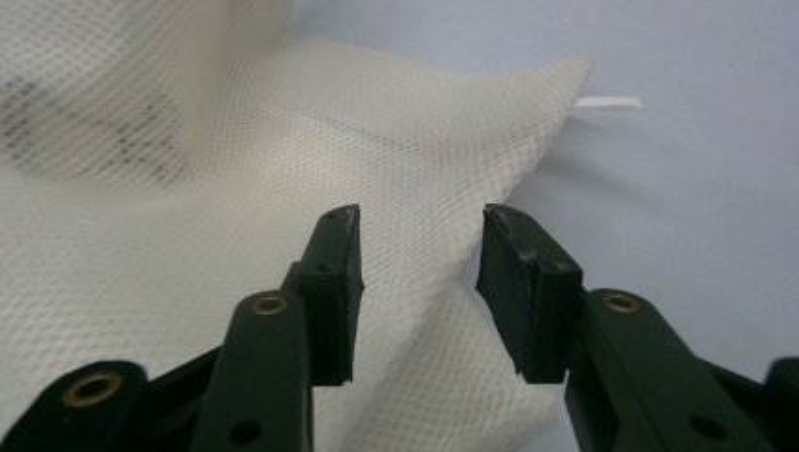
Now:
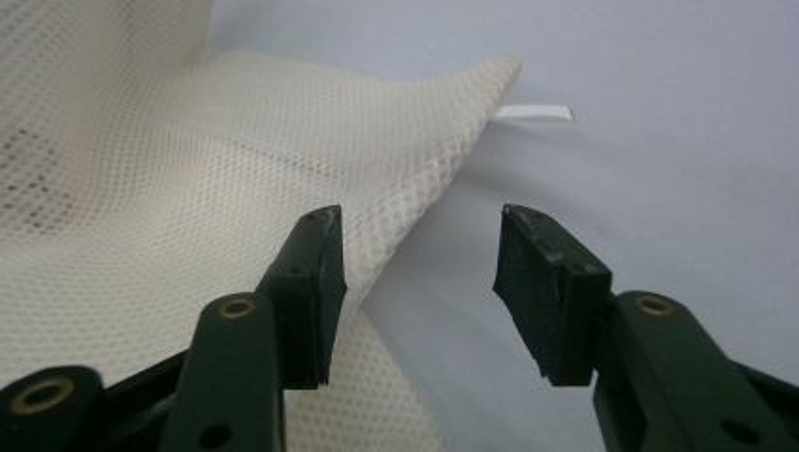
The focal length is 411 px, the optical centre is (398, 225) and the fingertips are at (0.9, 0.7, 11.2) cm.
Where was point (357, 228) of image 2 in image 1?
[448, 205]
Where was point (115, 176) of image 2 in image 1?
[218, 141]
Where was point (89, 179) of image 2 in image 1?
[200, 143]
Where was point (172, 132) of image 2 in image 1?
[265, 107]
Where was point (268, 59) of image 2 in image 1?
[346, 46]
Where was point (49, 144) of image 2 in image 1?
[179, 108]
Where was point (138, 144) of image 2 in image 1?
[236, 115]
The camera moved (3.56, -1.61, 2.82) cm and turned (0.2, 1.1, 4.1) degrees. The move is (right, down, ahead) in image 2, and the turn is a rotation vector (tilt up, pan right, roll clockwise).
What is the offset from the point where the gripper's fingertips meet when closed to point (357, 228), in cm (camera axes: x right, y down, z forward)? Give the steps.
Same point in image 1: (448, 205)
Lens distortion: small
Without the rotation = (448, 205) rotated by (-0.2, -1.1, -4.1) degrees = (439, 203)
Shift in x = 439 - 357 = 82 px
Pixels from centre = 439 - 398 = 41 px
Depth = (focal length * move right - pixels from centre * move ahead) / shift = (411 * 3.56 - 41 * 2.82) / 82 = (1463.16 - 115.62) / 82 = 1347.54 / 82 = 16.4 cm
Right of the camera = (x - centre x) * depth / focal length = (357 - 398) * 16.4 / 411 = -1.6 cm
Down from the camera = (y - centre y) * depth / focal length = (228 - 225) * 16.4 / 411 = 0.1 cm
Offset = (right, down, depth) - fingertips = (-1.6, 0.1, 16.4) - (0.9, 0.7, 11.2) = (-2.5, -0.6, 5.2) cm
If I closed now, would that point be between the fingertips? no
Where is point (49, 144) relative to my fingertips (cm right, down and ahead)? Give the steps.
Same point in image 1: (179, 108)
Lens distortion: small
Without the rotation = (179, 108) rotated by (-0.2, -1.1, -4.1) degrees = (161, 125)
Shift in x = 161 - 49 = 112 px
Pixels from centre = 161 - 398 = -237 px
Depth = (focal length * move right - pixels from centre * move ahead) / shift = (411 * 3.56 - (-237) * 2.82) / 112 = (1463.16 - (-668.34)) / 112 = 2131.5 / 112 = 19.0 cm
Right of the camera ~ -16.3 cm
Down from the camera ~ -3.8 cm
Offset = (right, down, depth) - fingertips = (-16.3, -3.8, 19.0) - (0.9, 0.7, 11.2) = (-17.2, -4.5, 7.8) cm
If I closed now, would that point be between the fingertips? no
